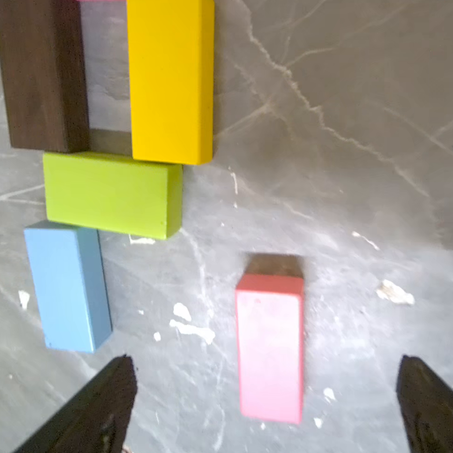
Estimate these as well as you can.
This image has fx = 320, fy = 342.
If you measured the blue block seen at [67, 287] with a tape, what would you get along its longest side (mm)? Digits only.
62
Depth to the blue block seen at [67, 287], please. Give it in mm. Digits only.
151
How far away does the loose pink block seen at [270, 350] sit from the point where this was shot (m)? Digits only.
0.137
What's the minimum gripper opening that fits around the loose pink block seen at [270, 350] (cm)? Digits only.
2.8
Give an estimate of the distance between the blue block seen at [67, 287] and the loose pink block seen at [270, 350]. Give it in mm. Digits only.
100
